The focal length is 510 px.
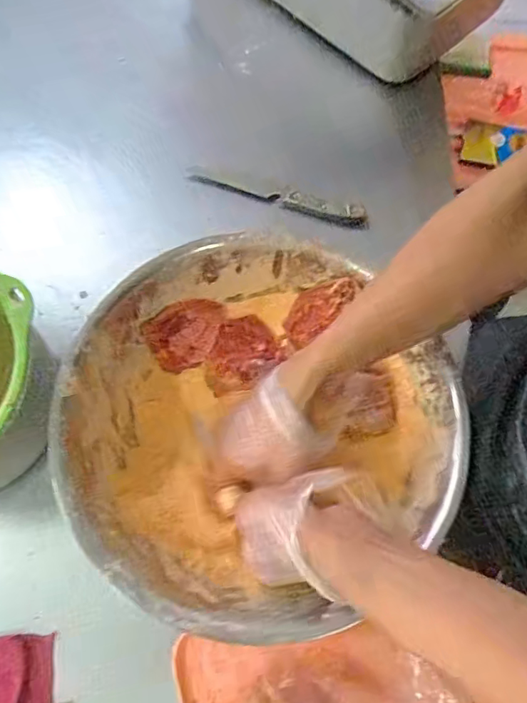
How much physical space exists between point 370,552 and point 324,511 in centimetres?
3.9

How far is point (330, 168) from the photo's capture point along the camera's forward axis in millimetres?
915

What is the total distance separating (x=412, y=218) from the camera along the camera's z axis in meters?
1.016

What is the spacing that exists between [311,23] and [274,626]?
0.903 m

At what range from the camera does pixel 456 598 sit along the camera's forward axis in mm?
310

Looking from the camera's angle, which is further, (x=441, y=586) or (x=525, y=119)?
(x=525, y=119)

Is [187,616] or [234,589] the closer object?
[187,616]

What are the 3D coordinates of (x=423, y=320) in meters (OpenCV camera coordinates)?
(0.122, -0.024, 0.387)

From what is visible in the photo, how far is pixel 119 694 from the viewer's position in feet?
1.589

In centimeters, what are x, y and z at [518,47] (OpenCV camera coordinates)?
(66.5, -79.3, 133.6)

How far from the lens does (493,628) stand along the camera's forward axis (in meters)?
0.295

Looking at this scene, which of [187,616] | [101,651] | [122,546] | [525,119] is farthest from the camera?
[525,119]

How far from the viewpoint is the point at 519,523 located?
373 mm

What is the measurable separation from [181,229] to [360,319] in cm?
68.5

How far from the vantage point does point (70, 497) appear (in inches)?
16.22

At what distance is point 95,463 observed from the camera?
18.97 inches

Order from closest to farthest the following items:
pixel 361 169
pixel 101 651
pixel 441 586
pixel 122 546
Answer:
1. pixel 441 586
2. pixel 122 546
3. pixel 101 651
4. pixel 361 169

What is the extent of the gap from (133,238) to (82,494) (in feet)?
2.157

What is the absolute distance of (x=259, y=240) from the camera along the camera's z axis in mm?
503

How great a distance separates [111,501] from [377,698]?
27.4 cm

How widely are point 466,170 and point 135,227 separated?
77.4 cm

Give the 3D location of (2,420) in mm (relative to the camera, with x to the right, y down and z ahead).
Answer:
(-212, 56, 413)

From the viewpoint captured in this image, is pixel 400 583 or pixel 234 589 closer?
pixel 400 583
